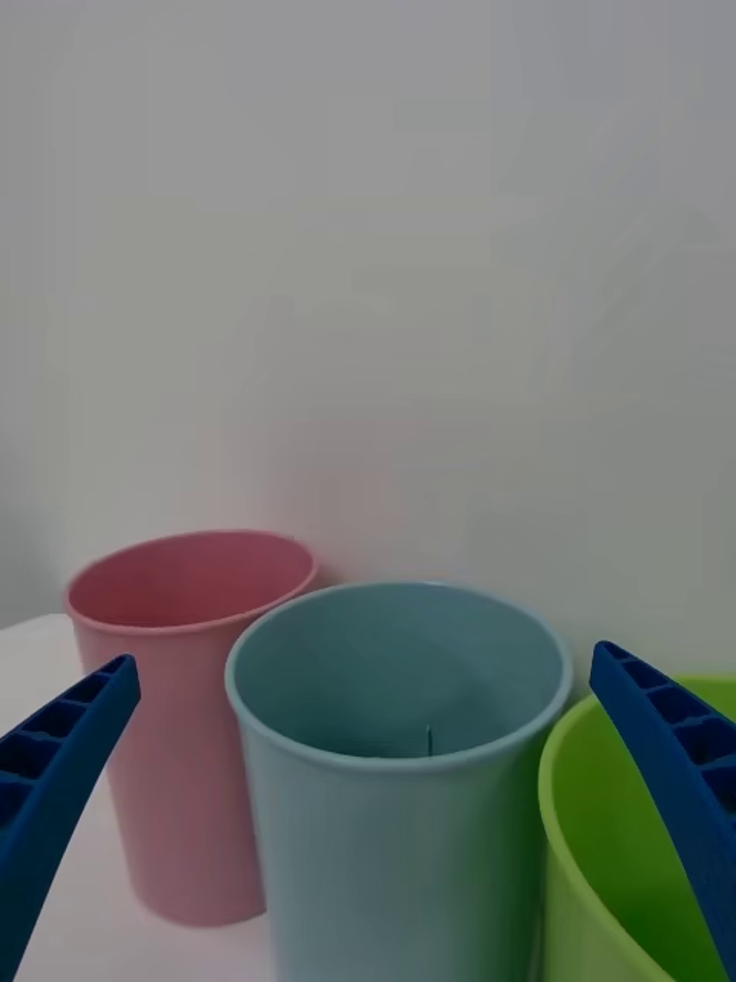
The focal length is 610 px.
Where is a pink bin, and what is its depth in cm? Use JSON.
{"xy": [180, 792], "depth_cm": 35.8}
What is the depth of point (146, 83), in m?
0.452
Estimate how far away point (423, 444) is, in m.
0.367
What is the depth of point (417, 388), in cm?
35.9
